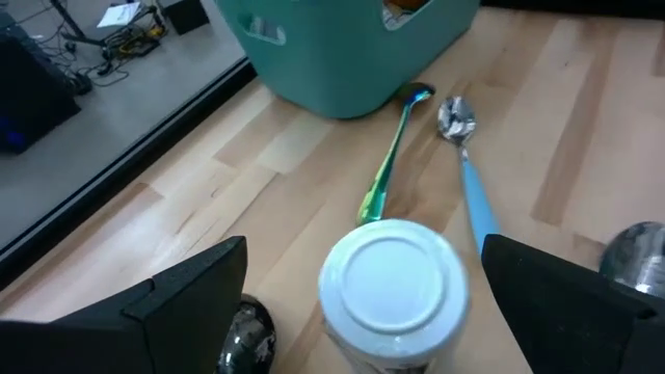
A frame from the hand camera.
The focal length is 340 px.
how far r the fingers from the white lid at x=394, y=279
0.014 meters.

